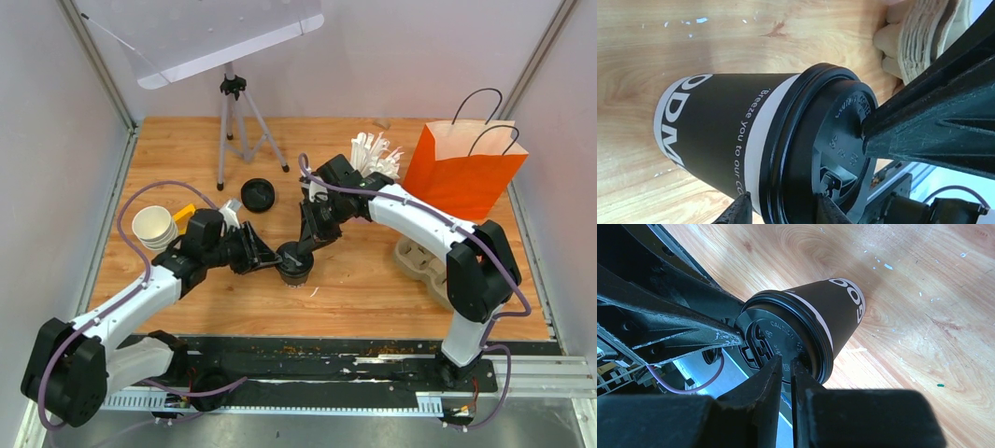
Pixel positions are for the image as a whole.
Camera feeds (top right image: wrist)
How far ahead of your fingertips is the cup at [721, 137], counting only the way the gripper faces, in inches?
about 1.3 inches
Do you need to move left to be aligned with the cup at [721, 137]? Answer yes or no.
yes
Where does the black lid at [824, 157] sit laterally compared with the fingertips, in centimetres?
right: 1.8 centimetres
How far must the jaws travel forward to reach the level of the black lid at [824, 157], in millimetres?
about 15 millimetres
